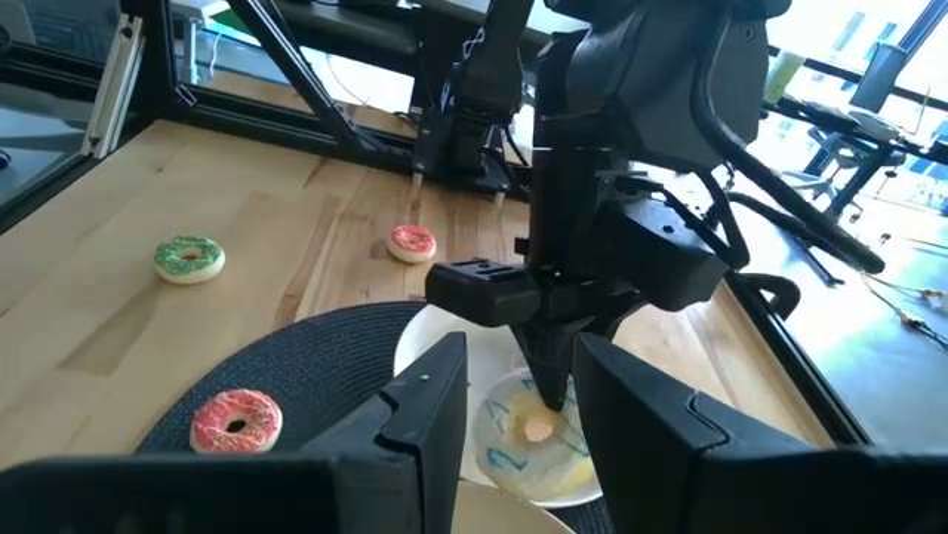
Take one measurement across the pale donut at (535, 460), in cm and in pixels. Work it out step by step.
Actual size ~ 7.9 cm
Opposite edges: (512, 375), (544, 498)
Size in pixels = sqrt((544 - 512)**2 + (498 - 375)**2) = 127 px
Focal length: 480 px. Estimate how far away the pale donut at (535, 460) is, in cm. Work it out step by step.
Depth = focal length * actual size / size in pixels = 480 * 7.9 / 127 = 29.9 cm
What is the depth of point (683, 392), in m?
0.074
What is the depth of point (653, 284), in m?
0.236
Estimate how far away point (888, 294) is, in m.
2.940
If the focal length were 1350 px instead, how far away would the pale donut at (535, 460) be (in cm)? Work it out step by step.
Depth = focal length * actual size / size in pixels = 1350 * 7.9 / 127 = 84.0 cm
